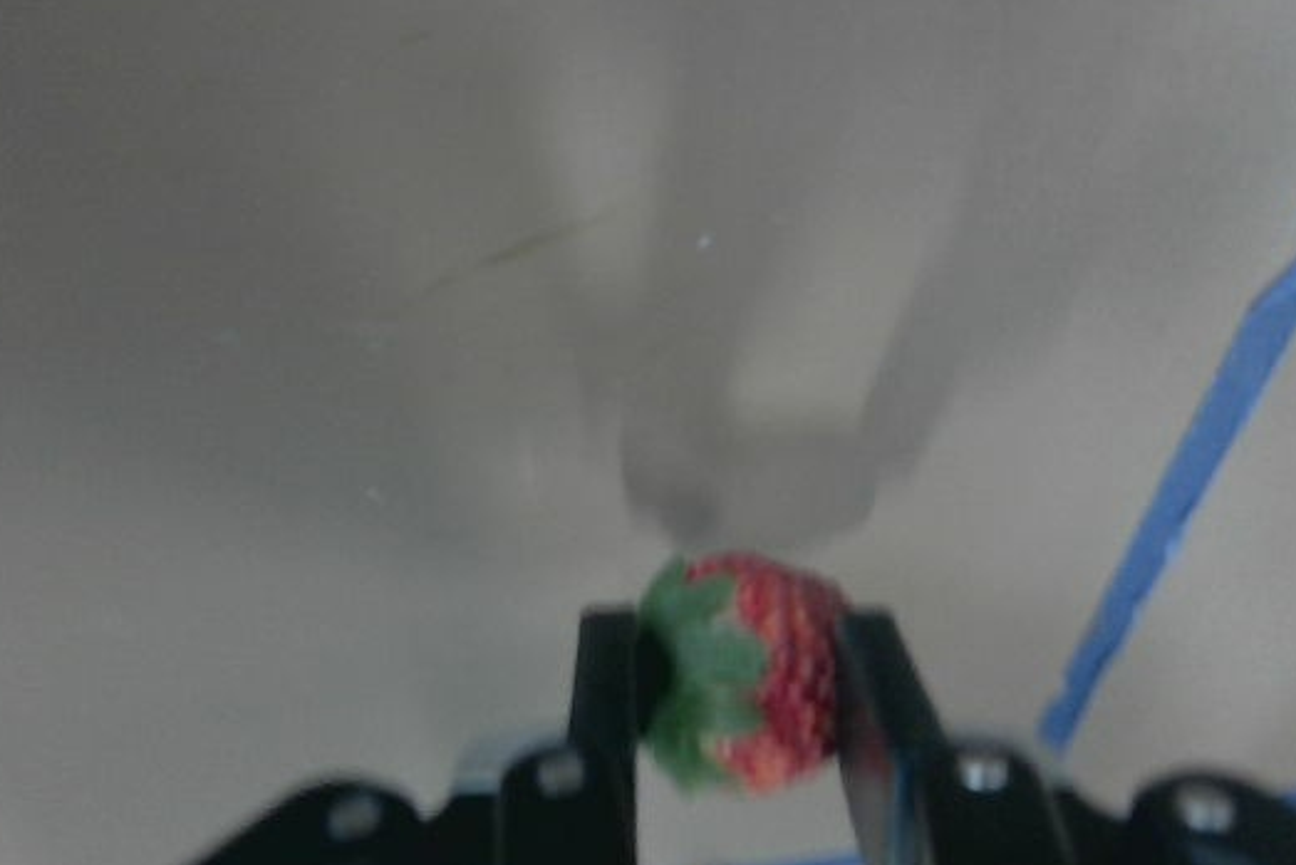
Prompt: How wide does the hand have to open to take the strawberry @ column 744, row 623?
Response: ~0.8 in

